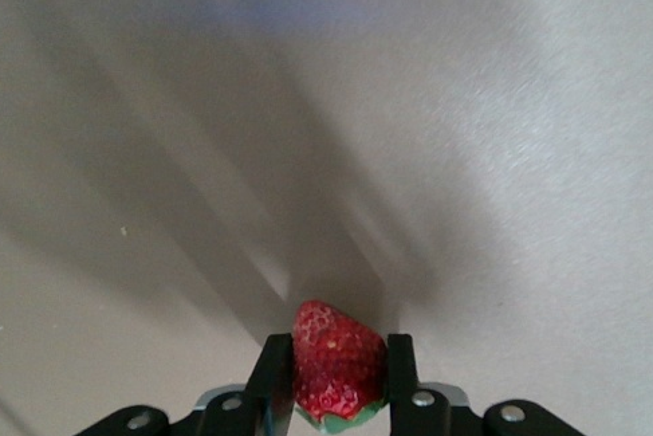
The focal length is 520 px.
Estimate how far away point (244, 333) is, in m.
0.16
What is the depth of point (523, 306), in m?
0.15
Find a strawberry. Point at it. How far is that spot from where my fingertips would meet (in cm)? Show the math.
Where the fingertips would meet: at (336, 421), depth ≈ 16.4 cm
Strawberry: at (338, 354), depth ≈ 14.4 cm
Forward = object depth - fingertip depth = 14.4 - 16.4 = -2.0 cm
Right of the fingertips ≈ 0.2 cm
Down from the fingertips ≈ -2.6 cm
Total distance = √(forward² + right² + down²) = √((-2.0)² + 0.2² + (-2.6)²) = 3.3 cm
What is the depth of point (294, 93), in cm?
13.9
